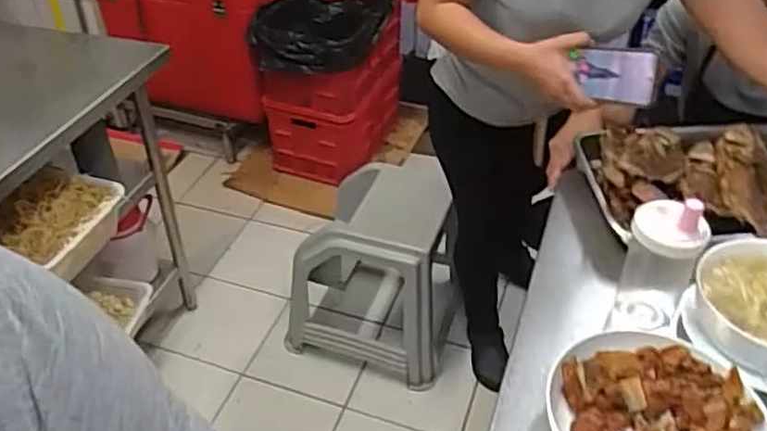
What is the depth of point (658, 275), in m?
0.82
